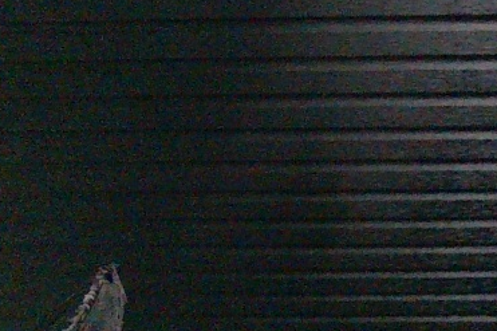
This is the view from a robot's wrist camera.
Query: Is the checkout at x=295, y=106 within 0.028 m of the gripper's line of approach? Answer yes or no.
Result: No.
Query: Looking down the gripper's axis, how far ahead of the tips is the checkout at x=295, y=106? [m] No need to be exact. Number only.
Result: 0.21
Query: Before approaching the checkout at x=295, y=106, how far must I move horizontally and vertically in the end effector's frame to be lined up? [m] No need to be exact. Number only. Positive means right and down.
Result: [-0.01, 0.06]
